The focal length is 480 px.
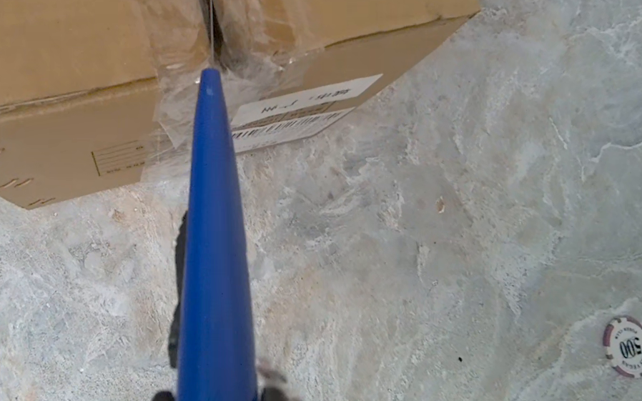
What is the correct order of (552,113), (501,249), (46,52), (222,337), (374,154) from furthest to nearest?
(552,113) → (501,249) → (374,154) → (46,52) → (222,337)

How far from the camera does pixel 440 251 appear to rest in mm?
395

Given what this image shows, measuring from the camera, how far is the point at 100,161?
21.7 centimetres

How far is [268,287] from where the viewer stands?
34.1cm

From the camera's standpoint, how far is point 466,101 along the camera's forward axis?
1.385ft

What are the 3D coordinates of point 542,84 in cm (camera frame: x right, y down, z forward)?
(17.8, -9.4, 45.3)

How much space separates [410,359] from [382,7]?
0.27 metres

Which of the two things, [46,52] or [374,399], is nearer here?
[46,52]

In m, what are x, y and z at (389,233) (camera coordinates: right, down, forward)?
(0.045, 0.022, 0.381)

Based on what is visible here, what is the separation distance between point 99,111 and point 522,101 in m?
0.38

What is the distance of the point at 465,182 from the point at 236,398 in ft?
1.16

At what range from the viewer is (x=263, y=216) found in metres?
0.34

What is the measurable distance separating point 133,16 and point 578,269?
0.40 meters

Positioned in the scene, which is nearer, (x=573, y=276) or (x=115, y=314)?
(x=115, y=314)

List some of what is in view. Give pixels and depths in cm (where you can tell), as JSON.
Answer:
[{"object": "white label", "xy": [304, 101]}, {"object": "blue tapered plastic blade", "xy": [211, 247], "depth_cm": 9.6}]

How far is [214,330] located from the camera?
3.40 inches

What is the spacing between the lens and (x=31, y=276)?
0.28m

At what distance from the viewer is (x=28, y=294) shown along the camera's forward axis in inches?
11.00
